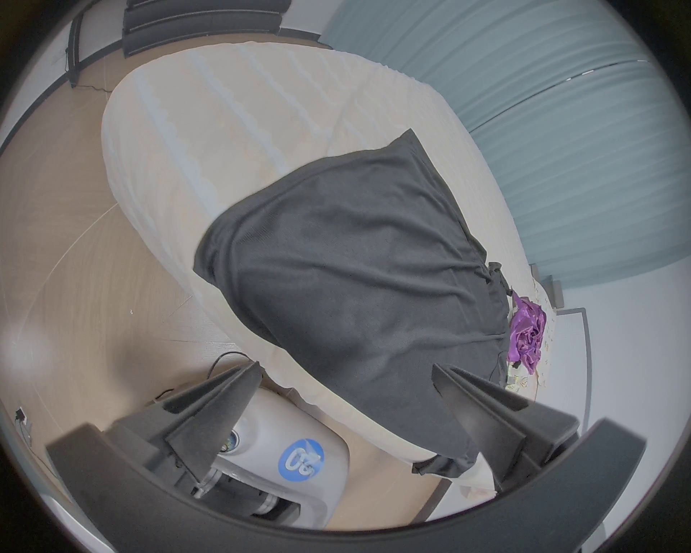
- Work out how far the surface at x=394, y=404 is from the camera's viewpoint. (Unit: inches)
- Maybe 6.9 inches.
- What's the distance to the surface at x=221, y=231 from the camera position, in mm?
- The camera is 123 millimeters from the surface at x=221, y=231.
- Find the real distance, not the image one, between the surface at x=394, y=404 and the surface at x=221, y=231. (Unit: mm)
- About 234 millimeters.
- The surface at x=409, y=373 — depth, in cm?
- That's 18.8 centimeters.
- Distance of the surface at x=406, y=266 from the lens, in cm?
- The camera is 21.6 centimeters from the surface at x=406, y=266.
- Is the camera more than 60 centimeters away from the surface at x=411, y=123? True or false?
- False
